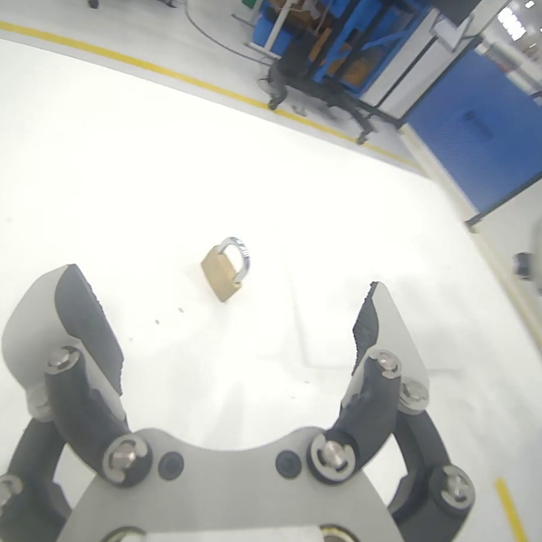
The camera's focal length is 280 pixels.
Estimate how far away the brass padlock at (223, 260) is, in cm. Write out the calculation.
Actual size ≈ 4.2 cm
Opposite edges: (214, 246), (240, 286)
Apparent size = sqrt((240 - 214)^2 + (286 - 246)^2) = 48 px
Distance = focal length * actual size / apparent size = 280 * 4.2 / 48 = 24.5 cm
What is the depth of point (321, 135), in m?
2.347
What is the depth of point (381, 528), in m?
0.051
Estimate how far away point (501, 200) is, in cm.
250.3
